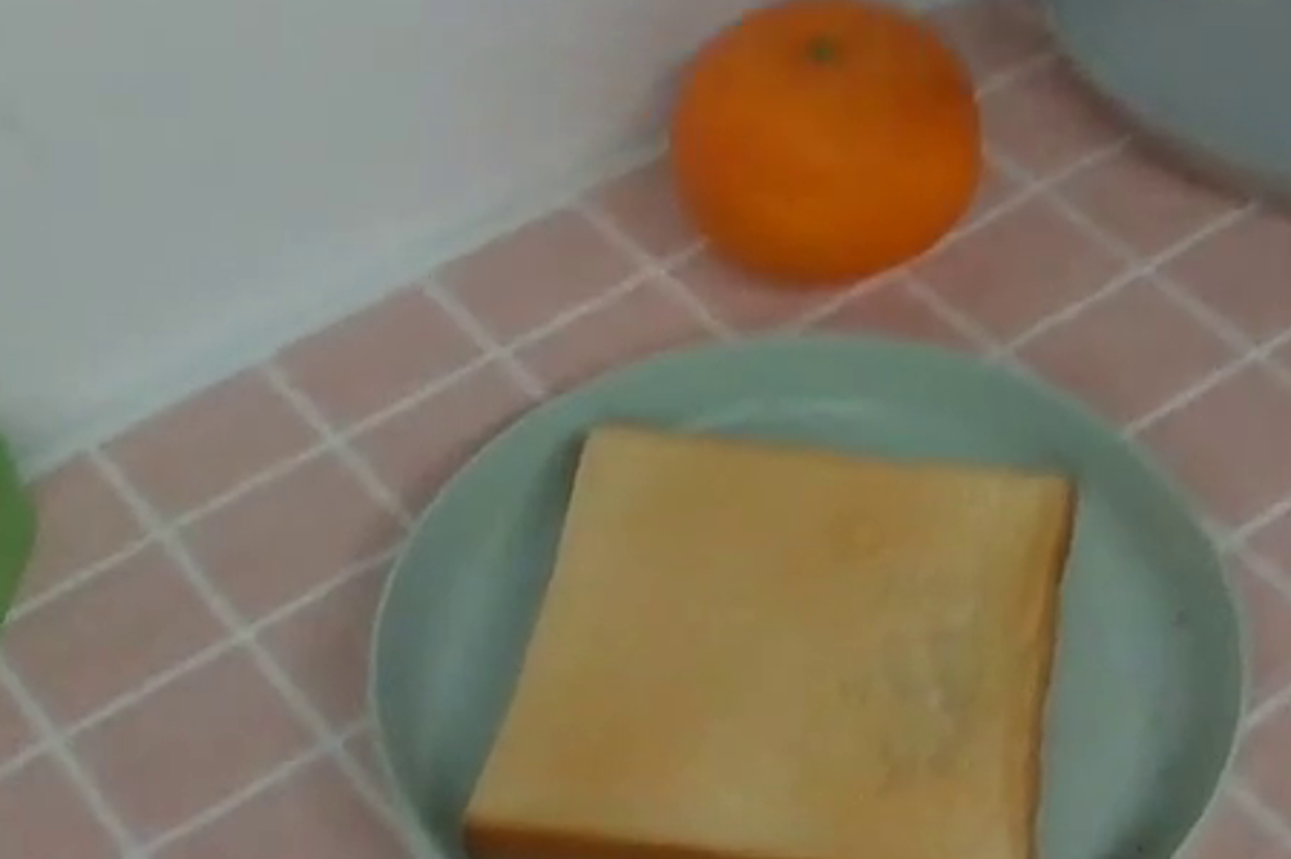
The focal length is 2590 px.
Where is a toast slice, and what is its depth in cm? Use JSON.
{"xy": [789, 647], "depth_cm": 54.9}
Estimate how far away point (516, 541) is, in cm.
60.4
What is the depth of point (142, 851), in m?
0.56
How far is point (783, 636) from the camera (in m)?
0.55
